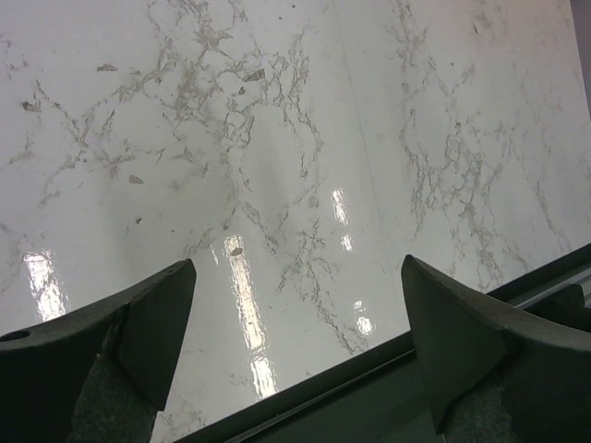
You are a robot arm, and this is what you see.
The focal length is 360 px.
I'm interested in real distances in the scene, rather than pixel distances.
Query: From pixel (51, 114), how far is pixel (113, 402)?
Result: approx. 26.2 cm
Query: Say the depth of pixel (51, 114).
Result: approx. 26.8 cm
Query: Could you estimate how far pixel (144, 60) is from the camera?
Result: approx. 30.1 cm
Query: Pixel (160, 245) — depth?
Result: approx. 29.9 cm
